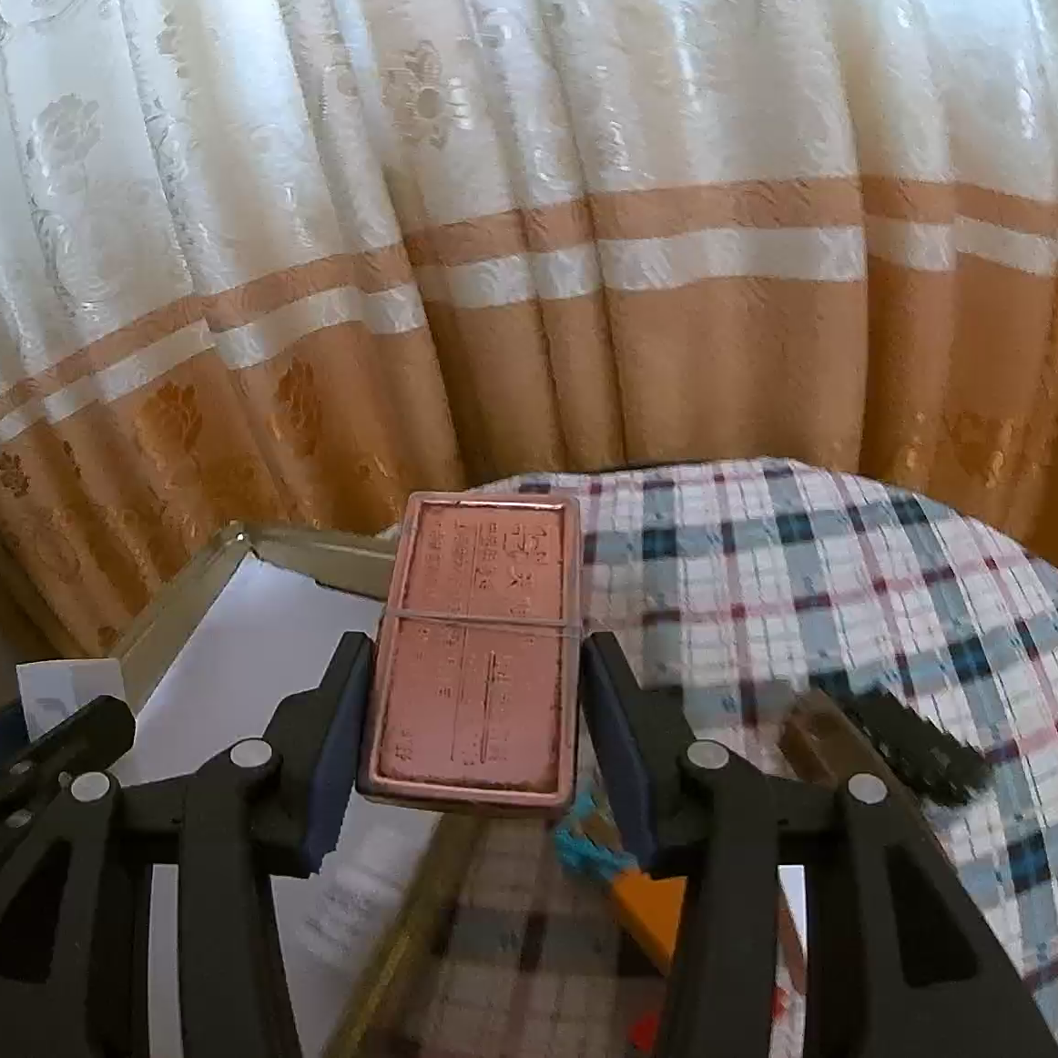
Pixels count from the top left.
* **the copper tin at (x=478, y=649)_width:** 42mm
